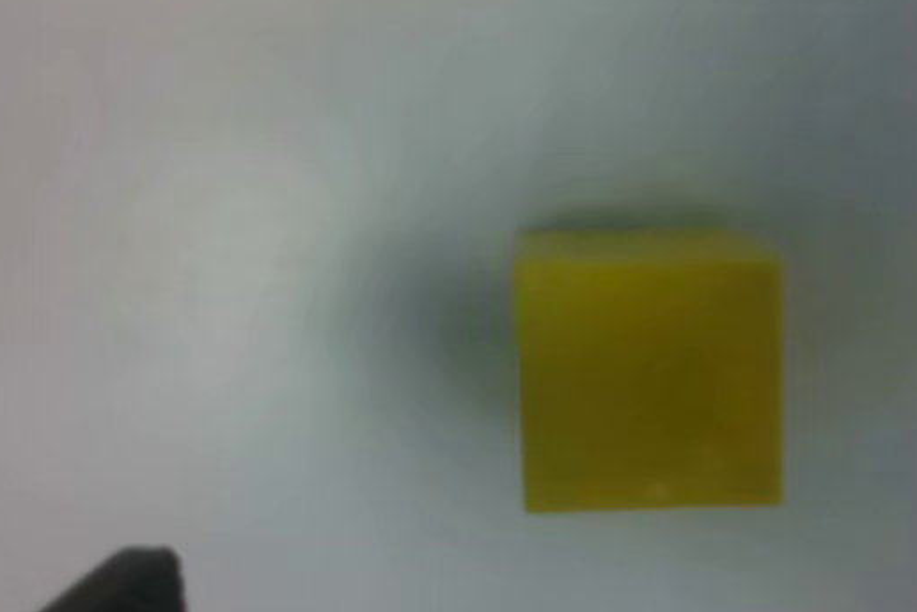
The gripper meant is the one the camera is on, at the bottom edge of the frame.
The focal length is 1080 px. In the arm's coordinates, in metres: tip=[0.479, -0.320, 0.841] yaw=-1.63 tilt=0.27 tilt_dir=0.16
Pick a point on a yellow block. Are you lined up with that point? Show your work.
Yellow block: pixel (650, 332)
Where the gripper would land: (541, 482)
Offset right in the picture ~ 0.016 m
Offset up in the picture ~ 0.023 m
Picture right, in the arm's axes = (cos(yaw), sin(yaw)) = (cos(-1.63), sin(-1.63)) = (-0.059, -0.998)
Picture up, in the arm's axes = (-sin(yaw), cos(yaw)) = (0.998, -0.059)
Move = offset right * picture right + offset up * picture up = 0.016 * (-0.059, -0.998) + 0.023 * (0.998, -0.059) = (0.022, -0.017) m
Goal = tip + move = (0.479, -0.320) + (0.022, -0.017) = (0.501, -0.337) m
Distance to move = sqrt(0.022**2 + (-0.017)**2) = 0.028 m
Lined up (within 0.02 m)? 0.028 >= 0.02, so no
